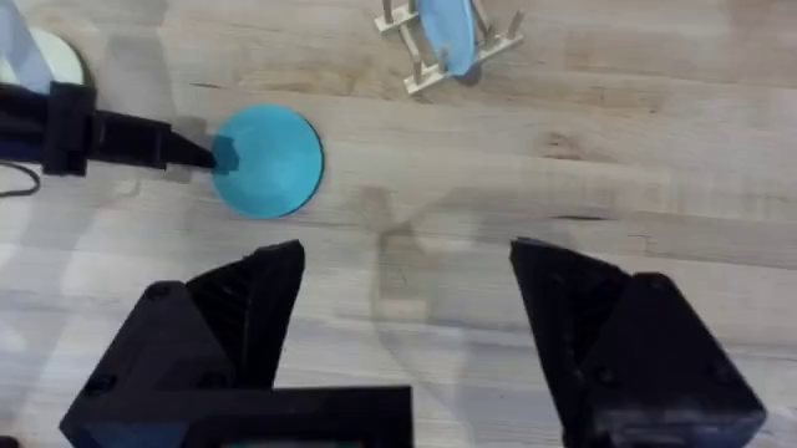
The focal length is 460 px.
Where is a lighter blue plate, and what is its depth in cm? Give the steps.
Pixel: (267, 144)
Opposite edges: (267, 105), (267, 217)
Size in the image = 217 − 105 = 112 px
True size ≈ 11.4 cm
Distance from the camera = focal length × true size / size in the image = 460 × 11.4 / 112 = 46.8 cm
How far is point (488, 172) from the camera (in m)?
0.463
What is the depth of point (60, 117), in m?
0.312
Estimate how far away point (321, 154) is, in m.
0.461
